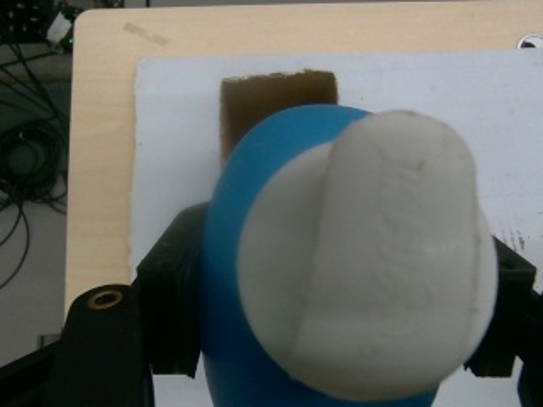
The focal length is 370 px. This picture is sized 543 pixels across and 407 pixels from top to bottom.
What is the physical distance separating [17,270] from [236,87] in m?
1.102

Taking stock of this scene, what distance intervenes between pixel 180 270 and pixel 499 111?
53.6 cm

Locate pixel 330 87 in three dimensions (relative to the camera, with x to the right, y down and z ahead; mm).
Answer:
(50, -99, 313)

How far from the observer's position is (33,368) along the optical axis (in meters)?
0.065

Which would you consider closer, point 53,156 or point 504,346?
point 504,346

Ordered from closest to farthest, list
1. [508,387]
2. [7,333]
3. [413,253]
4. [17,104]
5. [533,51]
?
1. [413,253]
2. [508,387]
3. [533,51]
4. [7,333]
5. [17,104]

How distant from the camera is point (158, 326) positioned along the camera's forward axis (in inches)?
2.91

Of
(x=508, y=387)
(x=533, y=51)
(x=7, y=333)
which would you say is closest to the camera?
(x=508, y=387)

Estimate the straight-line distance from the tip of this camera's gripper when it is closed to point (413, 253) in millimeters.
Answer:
60

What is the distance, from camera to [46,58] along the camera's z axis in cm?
119.9

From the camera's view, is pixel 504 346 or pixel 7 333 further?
pixel 7 333

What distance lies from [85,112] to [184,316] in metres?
0.494

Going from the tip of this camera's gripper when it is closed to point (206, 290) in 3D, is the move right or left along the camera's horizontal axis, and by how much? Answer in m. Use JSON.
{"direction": "left", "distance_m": 0.026}

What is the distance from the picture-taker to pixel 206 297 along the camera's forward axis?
0.076 meters

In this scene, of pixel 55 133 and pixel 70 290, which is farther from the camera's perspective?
pixel 55 133

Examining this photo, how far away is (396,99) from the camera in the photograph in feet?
1.574

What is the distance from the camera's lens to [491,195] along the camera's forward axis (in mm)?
459

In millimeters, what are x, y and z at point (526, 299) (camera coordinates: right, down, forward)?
(53, 20, 74)

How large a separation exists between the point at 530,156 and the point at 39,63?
1.360 m

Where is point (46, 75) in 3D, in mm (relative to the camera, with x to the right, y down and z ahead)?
(-716, -409, 1189)

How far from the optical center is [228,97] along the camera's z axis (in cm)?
30.0

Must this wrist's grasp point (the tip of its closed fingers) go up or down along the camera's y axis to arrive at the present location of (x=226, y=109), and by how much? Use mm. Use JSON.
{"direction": "up", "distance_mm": 84}

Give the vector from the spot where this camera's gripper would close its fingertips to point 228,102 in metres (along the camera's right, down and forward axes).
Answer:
(-0.048, -0.089, 0.186)

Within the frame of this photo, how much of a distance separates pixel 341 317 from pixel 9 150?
1.358 m

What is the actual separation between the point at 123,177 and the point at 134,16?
227mm

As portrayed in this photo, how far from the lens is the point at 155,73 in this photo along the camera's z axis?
0.490m

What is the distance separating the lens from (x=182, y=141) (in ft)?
1.554
